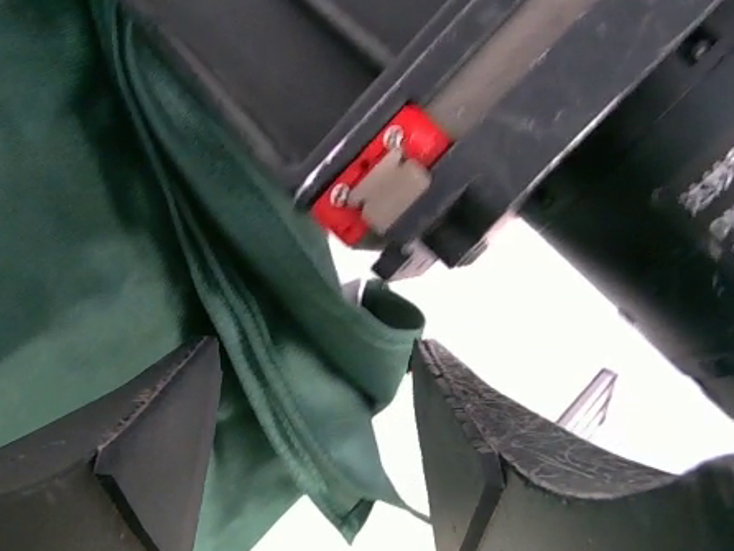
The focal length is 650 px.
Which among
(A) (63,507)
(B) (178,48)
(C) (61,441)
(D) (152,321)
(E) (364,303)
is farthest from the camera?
(E) (364,303)

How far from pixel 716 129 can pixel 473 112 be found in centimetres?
3.1

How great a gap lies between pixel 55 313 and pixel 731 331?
135 mm

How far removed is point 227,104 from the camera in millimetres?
105

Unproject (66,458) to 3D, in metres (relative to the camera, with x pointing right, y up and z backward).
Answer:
(-0.037, -0.023, -0.077)

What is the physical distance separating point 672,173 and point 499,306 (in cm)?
30.7

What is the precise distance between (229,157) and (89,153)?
33mm

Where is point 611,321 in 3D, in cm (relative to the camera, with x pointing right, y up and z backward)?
(24.2, -4.6, -64.8)

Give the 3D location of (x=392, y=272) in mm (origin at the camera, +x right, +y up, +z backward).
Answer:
(4, 0, -98)

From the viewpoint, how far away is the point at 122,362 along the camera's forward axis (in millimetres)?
167

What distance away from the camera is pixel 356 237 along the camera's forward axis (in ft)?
0.290

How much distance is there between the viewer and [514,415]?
95mm

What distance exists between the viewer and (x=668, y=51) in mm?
77

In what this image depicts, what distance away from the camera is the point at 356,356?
20.0cm

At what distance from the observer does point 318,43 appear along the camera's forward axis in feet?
0.350

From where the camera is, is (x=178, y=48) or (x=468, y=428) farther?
(x=178, y=48)

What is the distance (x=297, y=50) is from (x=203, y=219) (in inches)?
2.62

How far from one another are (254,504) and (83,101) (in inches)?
5.95

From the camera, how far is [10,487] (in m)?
0.064

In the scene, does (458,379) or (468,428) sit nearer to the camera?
(468,428)

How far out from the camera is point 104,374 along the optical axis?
0.538 feet

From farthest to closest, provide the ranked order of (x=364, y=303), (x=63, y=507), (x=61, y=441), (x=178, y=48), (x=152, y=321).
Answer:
(x=364, y=303), (x=152, y=321), (x=178, y=48), (x=61, y=441), (x=63, y=507)

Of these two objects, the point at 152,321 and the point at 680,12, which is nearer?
the point at 680,12
